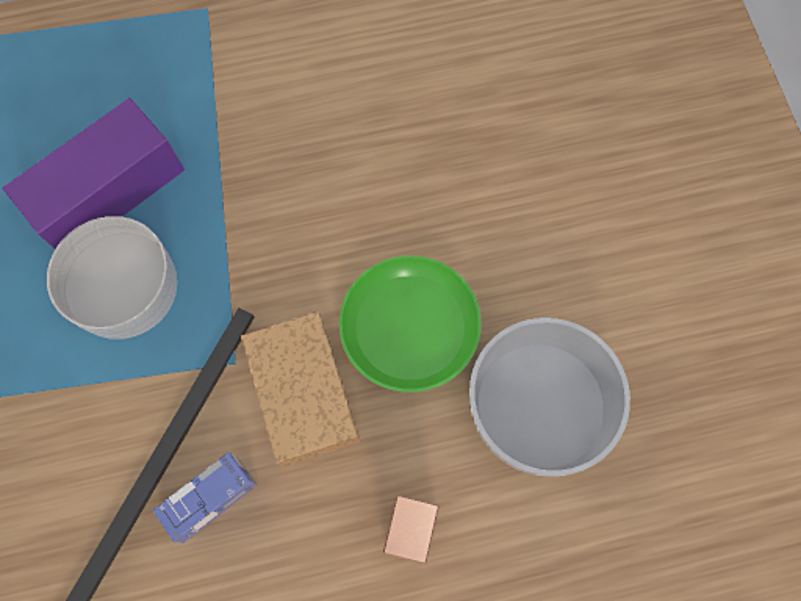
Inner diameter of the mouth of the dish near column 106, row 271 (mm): 72 mm
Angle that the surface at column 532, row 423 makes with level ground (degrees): 0°
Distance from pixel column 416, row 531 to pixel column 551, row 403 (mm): 131 mm
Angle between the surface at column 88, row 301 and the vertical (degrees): 90°
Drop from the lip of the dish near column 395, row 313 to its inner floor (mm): 11 mm
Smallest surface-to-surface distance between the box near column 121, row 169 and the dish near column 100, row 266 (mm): 4 mm
